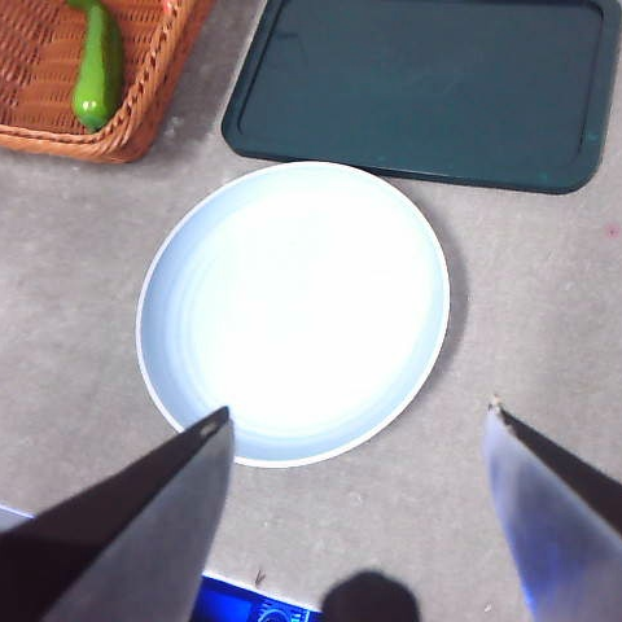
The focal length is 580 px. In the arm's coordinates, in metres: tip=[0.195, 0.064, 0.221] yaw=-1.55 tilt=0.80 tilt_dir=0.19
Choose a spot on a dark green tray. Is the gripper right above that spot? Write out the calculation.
Dark green tray: at (425, 92)
Where the gripper would land: (421, 508)
Error right in the image ≈ 0.013 m
Error up in the image ≈ 0.279 m
Image right, in the arm's axes = (cos(yaw), sin(yaw)) = (cos(-1.55), sin(-1.55)) = (0.021, -1.000)
Image up, in the arm's axes = (-sin(yaw), cos(yaw)) = (1.000, 0.021)
Move = error right * image right + error up * image up = 0.013 * (0.021, -1.000) + 0.279 * (1.000, 0.021) = (0.279, -0.007) m
New position = tip + move = (0.195, 0.064) + (0.279, -0.007) = (0.474, 0.057) m
Length of the move = sqrt(0.279^2 + (-0.007)^2) = 0.279 m
Lined up (within 0.02 m)? 0.279 >= 0.02, so no
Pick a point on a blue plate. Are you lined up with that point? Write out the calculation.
Blue plate: at (296, 311)
Where the gripper would land: (421, 508)
Error right in the image ≈ -0.078 m
Error up in the image ≈ 0.123 m
Image right, in the arm's axes = (cos(yaw), sin(yaw)) = (cos(-1.55), sin(-1.55)) = (0.021, -1.000)
Image up, in the arm's axes = (-sin(yaw), cos(yaw)) = (1.000, 0.021)
Move = error right * image right + error up * image up = -0.078 * (0.021, -1.000) + 0.123 * (1.000, 0.021) = (0.121, 0.081) m
New position = tip + move = (0.195, 0.064) + (0.121, 0.081) = (0.316, 0.145) m
Length of the move = sqrt(0.121^2 + 0.081^2) = 0.146 m
Lined up (within 0.02 m)? 0.146 >= 0.02, so no
